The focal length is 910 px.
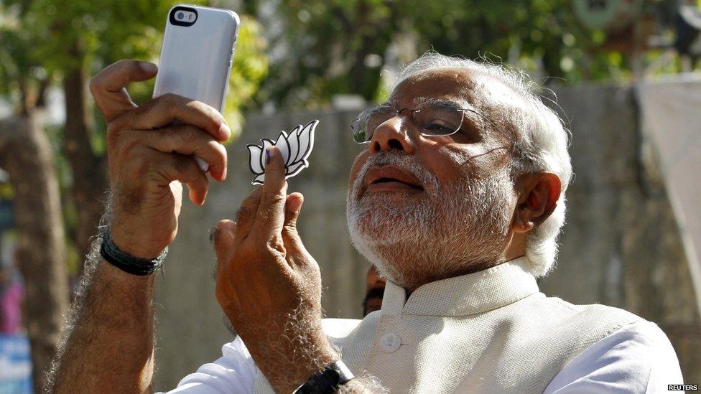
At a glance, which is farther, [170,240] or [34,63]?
[34,63]

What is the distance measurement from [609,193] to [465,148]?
494cm

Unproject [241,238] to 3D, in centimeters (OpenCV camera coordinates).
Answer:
(-24, 9, 204)

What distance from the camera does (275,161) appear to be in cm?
207

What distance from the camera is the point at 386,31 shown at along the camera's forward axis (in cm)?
1277

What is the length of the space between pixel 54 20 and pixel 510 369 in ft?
17.2

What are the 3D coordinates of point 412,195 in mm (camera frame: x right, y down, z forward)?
(169, -4, 2480)

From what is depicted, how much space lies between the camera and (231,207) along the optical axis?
8.25m

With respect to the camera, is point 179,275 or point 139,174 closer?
point 139,174

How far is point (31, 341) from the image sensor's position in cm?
746

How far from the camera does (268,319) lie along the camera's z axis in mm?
2002

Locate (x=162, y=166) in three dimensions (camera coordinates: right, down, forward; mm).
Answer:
(-433, -71, 2109)

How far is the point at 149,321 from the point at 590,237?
215 inches

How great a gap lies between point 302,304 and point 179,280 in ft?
21.8

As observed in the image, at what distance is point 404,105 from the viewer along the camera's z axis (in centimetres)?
271

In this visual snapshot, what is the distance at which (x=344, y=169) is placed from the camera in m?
8.05

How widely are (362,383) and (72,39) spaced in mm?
5244

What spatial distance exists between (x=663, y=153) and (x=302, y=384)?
16.3 ft

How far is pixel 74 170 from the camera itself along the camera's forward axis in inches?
298

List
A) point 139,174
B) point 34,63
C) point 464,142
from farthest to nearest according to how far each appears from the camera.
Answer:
point 34,63 > point 464,142 > point 139,174

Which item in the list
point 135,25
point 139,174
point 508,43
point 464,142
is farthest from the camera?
point 508,43

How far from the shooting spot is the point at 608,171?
7258 mm

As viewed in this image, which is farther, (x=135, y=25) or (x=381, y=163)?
(x=135, y=25)
